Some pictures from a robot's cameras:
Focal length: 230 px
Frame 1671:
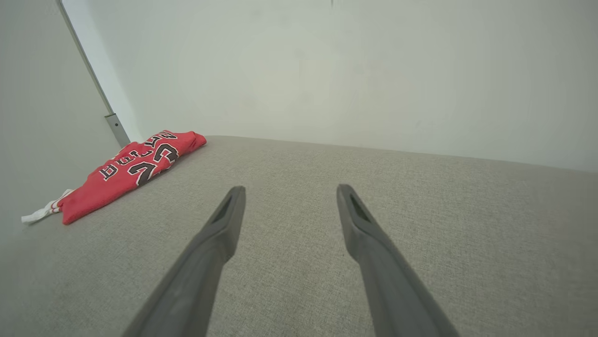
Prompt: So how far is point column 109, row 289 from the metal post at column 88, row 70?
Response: 99.4 centimeters

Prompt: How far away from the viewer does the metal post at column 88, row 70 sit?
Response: 82.9 centimeters

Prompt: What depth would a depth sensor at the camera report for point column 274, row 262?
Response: 20.0 centimeters

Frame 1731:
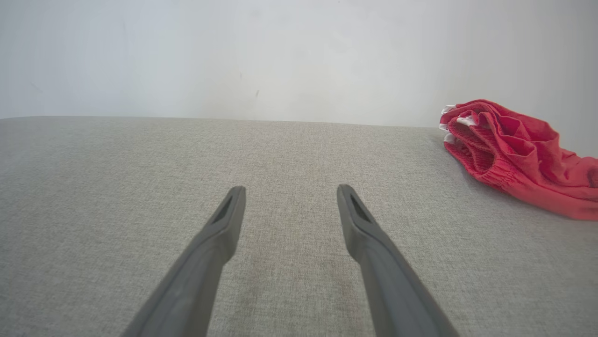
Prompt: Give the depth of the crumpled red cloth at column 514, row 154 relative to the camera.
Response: 17.9 centimeters

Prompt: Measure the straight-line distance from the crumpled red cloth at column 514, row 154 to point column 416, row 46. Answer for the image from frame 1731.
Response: 31.6 centimeters

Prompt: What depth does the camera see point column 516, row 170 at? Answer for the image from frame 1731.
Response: 18.5 centimeters

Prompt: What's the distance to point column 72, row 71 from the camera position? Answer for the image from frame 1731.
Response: 49.3 centimeters

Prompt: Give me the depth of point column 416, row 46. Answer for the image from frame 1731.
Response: 41.1 centimeters

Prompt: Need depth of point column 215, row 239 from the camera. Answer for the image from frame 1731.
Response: 7.6 centimeters

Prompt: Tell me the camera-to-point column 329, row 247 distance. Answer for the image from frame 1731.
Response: 15.7 centimeters

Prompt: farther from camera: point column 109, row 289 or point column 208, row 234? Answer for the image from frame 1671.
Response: point column 109, row 289

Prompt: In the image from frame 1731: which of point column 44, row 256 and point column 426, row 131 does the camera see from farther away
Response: point column 426, row 131

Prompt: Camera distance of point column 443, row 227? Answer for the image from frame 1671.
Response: 20.7 centimeters

